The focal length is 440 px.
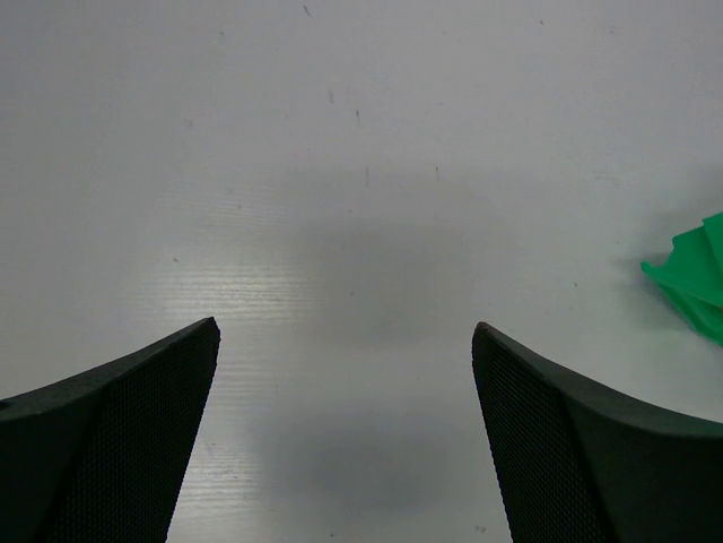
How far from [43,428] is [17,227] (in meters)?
0.341

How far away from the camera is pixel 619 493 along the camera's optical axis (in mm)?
64

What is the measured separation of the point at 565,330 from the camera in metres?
0.390

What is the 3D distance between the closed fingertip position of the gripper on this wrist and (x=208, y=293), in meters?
0.226

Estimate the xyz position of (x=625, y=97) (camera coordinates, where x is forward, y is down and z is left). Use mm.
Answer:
(445, -179, -270)

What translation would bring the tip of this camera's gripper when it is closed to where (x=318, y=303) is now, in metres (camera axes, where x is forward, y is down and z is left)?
(0.209, 0.006, 0.028)

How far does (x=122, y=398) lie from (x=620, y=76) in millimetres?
530

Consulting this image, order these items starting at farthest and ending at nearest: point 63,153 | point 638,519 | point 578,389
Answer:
point 63,153 > point 578,389 > point 638,519

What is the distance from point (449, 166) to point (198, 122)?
8.66 inches

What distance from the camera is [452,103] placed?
0.411m

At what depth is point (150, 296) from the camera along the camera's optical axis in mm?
338

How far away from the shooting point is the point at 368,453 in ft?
1.130

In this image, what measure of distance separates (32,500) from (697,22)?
663 millimetres

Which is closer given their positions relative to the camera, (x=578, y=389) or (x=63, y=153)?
(x=578, y=389)

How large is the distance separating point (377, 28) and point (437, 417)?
0.354 metres

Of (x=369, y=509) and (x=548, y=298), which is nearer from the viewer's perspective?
(x=369, y=509)

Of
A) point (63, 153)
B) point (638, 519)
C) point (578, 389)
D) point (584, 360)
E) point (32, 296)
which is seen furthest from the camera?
point (584, 360)

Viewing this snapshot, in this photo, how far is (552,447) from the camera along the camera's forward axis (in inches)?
3.34

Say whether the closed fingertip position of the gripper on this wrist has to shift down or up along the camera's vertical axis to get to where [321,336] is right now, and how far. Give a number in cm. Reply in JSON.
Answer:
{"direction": "down", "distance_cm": 3.2}

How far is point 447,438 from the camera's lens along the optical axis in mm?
357

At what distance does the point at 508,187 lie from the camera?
1.330ft

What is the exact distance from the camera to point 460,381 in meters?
0.366

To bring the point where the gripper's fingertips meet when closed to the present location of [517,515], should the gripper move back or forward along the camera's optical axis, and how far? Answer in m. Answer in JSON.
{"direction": "back", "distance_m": 0.045}

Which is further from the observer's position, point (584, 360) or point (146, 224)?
point (584, 360)

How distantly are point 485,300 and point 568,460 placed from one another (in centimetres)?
31.2

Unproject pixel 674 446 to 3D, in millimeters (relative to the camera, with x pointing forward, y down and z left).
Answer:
(52, 20, -37)

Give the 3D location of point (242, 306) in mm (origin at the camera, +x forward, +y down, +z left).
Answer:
(348, 25, 93)
